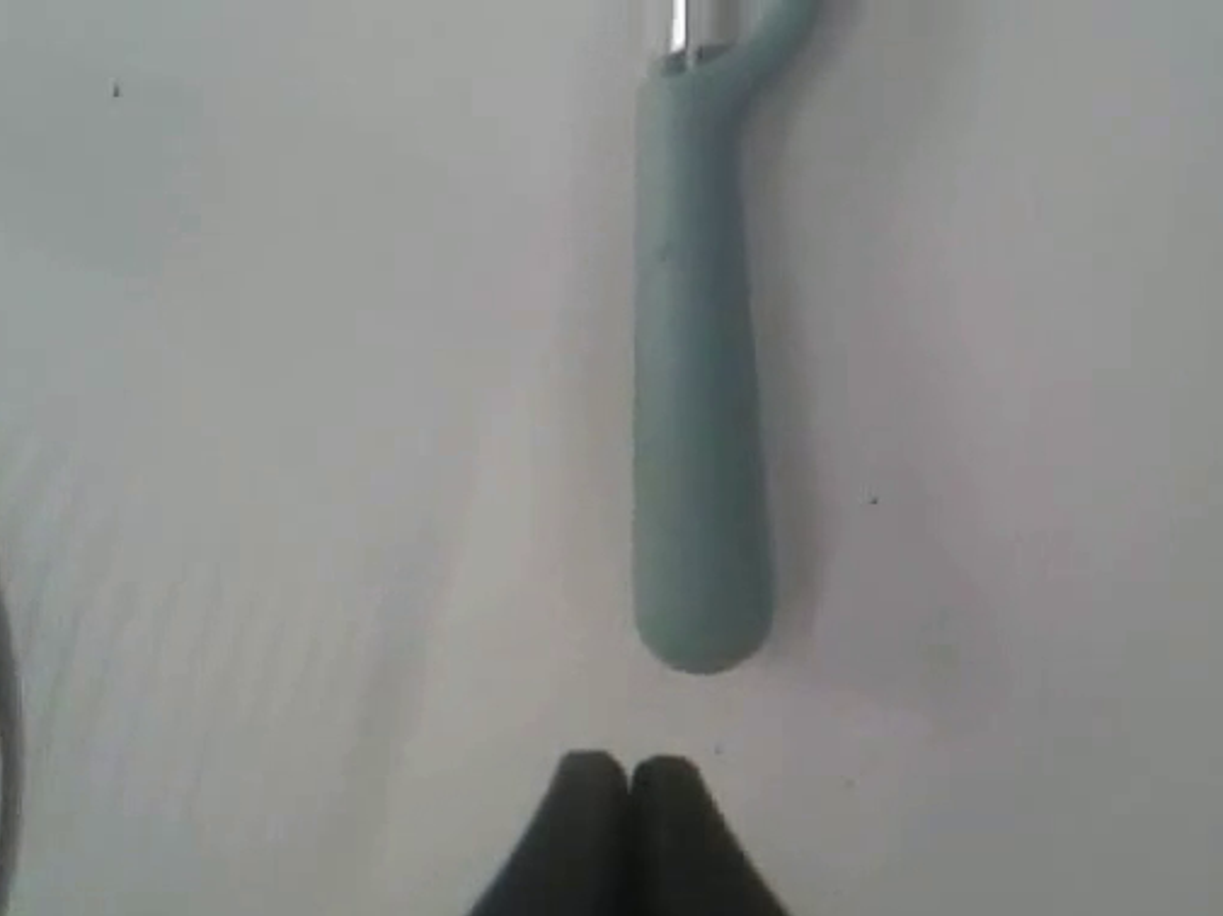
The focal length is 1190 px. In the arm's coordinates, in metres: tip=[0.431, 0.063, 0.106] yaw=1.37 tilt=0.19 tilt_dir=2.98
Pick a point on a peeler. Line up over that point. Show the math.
Peeler: at (701, 478)
Spot straight below the gripper: (629, 633)
Error right in the picture ~ 0.011 m
Error up in the picture ~ 0.029 m
Picture right, in the arm's axes = (cos(yaw), sin(yaw)) = (cos(1.37), sin(1.37)) = (0.199, 0.980)
Picture up, in the arm's axes = (-sin(yaw), cos(yaw)) = (-0.980, 0.199)
Move = error right * picture right + error up * picture up = 0.011 * (0.199, 0.980) + 0.029 * (-0.980, 0.199) = (-0.026, 0.017) m
Target = tip + move = (0.431, 0.063) + (-0.026, 0.017) = (0.405, 0.080) m
Distance to move = sqrt((-0.026)**2 + 0.017**2) = 0.031 m
Lined up to begin with (within 0.02 m)? 0.031 >= 0.02, so no
